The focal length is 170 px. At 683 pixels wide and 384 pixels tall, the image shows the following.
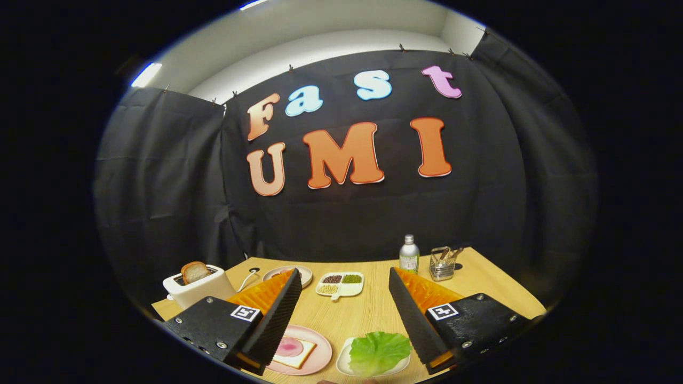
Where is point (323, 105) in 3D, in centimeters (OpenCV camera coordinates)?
(-13.4, -59.7, 84.8)

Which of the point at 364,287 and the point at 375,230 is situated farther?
the point at 375,230

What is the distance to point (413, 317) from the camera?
2.77 inches

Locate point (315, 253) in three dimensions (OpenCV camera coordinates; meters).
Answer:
(-0.176, 0.346, 0.910)

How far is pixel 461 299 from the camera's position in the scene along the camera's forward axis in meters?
0.07

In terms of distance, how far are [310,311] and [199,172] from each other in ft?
4.08

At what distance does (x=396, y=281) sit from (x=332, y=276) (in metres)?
0.55

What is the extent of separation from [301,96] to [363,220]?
92.1 cm

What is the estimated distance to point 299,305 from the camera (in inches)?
16.83

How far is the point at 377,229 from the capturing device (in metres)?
0.81

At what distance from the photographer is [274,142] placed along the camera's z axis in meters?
0.94

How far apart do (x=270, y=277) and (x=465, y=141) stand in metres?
1.13

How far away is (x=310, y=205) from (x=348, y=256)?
0.36 m

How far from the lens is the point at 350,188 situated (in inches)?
32.68

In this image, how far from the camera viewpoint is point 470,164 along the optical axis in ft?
2.23

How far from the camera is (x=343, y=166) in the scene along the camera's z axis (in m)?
0.83

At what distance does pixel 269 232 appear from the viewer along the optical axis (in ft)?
3.37

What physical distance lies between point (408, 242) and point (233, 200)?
116.2cm

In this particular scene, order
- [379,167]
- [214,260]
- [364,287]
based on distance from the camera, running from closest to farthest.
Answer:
[364,287] → [379,167] → [214,260]

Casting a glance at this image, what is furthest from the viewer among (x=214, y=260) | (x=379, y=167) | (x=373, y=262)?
(x=214, y=260)

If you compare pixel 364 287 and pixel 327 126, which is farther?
pixel 327 126

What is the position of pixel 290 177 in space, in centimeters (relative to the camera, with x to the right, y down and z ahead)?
(-31.3, -13.5, 92.0)

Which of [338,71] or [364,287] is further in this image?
[338,71]
